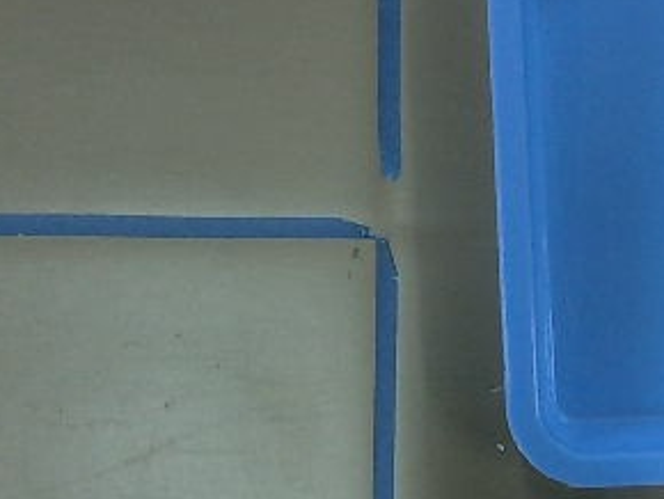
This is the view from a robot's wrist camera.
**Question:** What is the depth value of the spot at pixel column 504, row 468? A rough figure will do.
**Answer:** 49 centimetres.

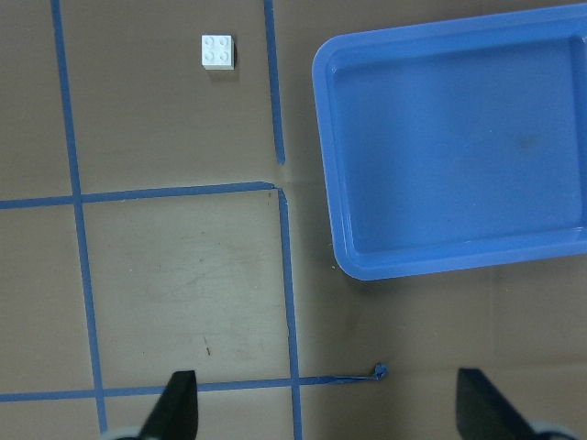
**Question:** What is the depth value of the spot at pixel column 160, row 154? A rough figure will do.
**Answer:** 49 centimetres.

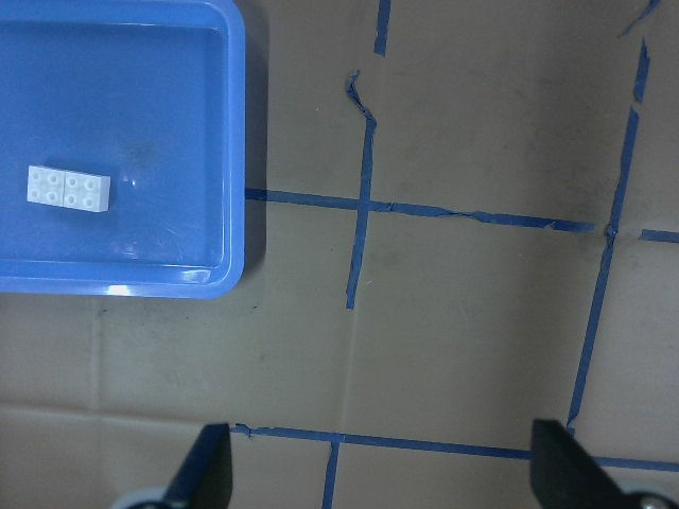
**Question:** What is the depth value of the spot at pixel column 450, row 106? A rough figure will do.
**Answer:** 45 centimetres.

